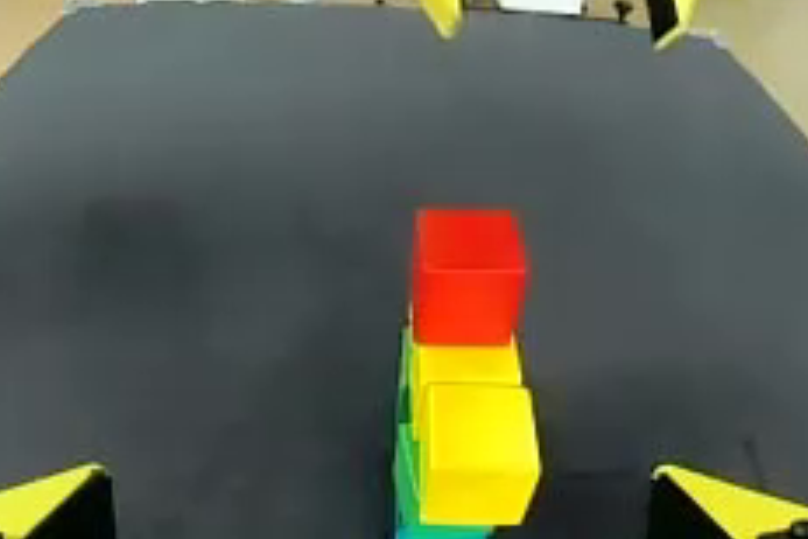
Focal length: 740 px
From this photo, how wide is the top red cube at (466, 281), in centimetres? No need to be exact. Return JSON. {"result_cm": 3}
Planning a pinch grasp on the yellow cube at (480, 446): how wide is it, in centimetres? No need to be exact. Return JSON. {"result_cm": 3}
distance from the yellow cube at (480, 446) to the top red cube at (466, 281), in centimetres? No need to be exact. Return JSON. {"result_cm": 5}
